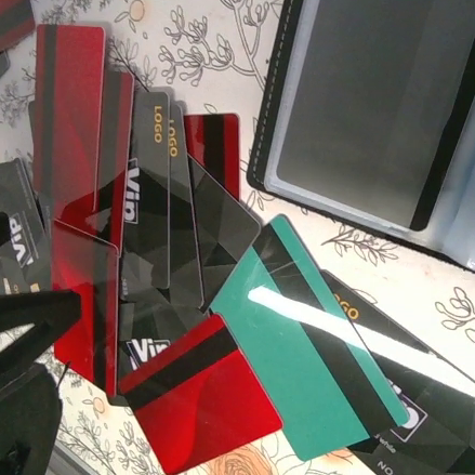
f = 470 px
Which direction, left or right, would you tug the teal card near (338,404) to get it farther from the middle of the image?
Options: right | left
right
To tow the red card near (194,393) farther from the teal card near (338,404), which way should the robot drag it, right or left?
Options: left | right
left
